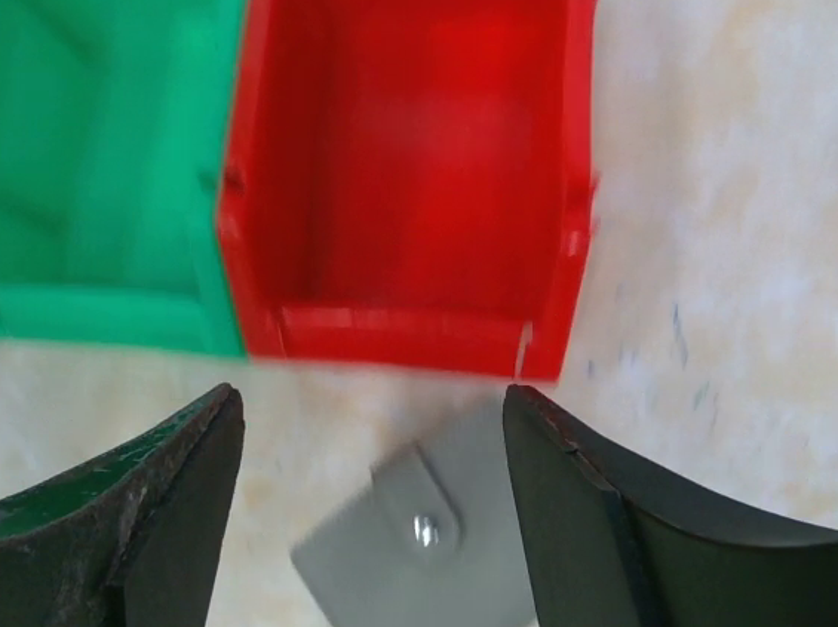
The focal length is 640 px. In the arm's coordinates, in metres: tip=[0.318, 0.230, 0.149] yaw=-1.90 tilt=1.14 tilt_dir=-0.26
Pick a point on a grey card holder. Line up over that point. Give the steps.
Grey card holder: pixel (408, 564)
Spot straight below the gripper: (420, 435)
Error right in the image ≈ -0.005 m
Error up in the image ≈ -0.051 m
Image right, in the arm's axes = (cos(yaw), sin(yaw)) = (cos(-1.90), sin(-1.90)) = (-0.323, -0.946)
Image up, in the arm's axes = (-sin(yaw), cos(yaw)) = (0.946, -0.323)
Move = error right × image right + error up × image up = -0.005 × (-0.323, -0.946) + (-0.051) × (0.946, -0.323) = (-0.047, 0.021) m
Goal = tip + move = (0.318, 0.230) + (-0.047, 0.021) = (0.271, 0.251) m
Distance to move = √((-0.047)² + 0.021²) = 0.051 m
Lined up already (within 0.02 m)? 0.051 ≥ 0.02, so no
